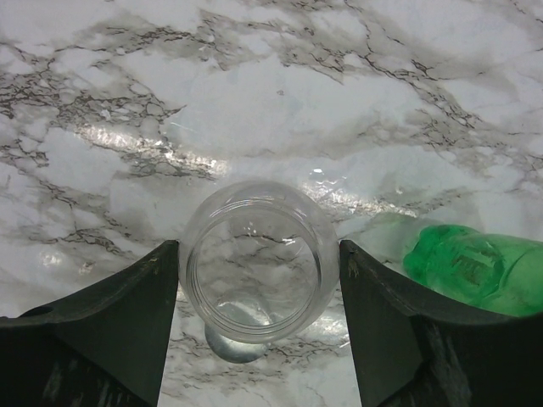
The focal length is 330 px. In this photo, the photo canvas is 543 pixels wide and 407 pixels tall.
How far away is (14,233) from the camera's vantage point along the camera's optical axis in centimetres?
24.5

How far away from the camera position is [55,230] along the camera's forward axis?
246 mm

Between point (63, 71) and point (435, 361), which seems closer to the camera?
point (435, 361)

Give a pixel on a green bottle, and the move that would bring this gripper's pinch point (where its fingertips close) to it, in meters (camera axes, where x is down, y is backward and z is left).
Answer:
(475, 267), offset (0.014, -0.028, -0.114)

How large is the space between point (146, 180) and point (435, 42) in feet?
0.797

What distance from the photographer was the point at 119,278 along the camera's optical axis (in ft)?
0.332

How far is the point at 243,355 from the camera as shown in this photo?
0.260 meters

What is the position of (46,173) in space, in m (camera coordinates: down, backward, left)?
(-0.024, -0.243, 0.168)

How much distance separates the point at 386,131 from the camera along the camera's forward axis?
254 millimetres

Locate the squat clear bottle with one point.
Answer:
(255,267)

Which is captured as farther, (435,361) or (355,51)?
(355,51)

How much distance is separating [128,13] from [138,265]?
0.212 metres

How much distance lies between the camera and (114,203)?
0.811 ft

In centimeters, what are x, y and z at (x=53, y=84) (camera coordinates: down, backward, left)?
(-8.8, -23.9, 16.1)

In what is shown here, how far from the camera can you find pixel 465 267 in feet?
0.603

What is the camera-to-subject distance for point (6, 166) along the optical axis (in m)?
0.241

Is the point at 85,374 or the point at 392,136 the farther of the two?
the point at 392,136

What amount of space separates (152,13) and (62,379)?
251 mm

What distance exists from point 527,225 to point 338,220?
15.4cm
